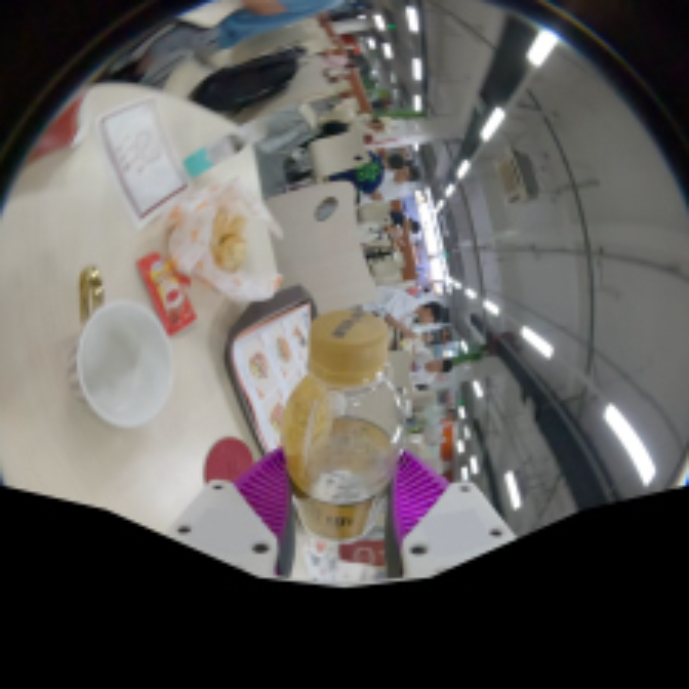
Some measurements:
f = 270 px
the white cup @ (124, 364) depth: 15.5 centimetres
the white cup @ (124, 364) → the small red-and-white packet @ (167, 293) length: 8.8 centimetres
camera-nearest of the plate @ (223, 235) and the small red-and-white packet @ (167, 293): the small red-and-white packet
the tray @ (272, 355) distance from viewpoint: 39.9 centimetres
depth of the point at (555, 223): 285.4 centimetres
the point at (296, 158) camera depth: 238.2 centimetres
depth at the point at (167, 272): 21.5 centimetres
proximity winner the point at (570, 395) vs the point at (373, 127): the point at (373, 127)
